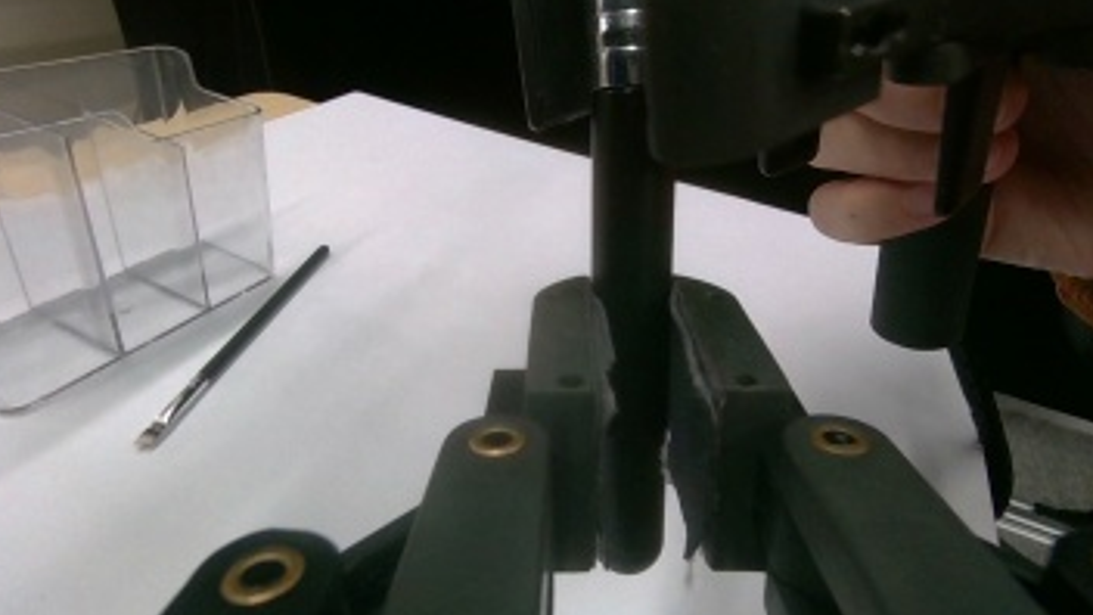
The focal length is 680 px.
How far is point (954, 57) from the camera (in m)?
0.092
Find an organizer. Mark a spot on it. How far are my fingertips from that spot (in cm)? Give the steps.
Where the fingertips would meet: at (623, 337), depth ~ 11.4 cm
Organizer: at (91, 225), depth ~ 23.9 cm
Forward = object depth - fingertip depth = 23.9 - 11.4 = 12.5 cm
Right of the fingertips ~ -17.9 cm
Down from the fingertips ~ -3.2 cm
Total distance = sqrt(forward**2 + right**2 + down**2) = sqrt(12.5**2 + (-17.9)**2 + (-3.2)**2) = 22.1 cm
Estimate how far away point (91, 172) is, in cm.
23.3
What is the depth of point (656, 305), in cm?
8.6
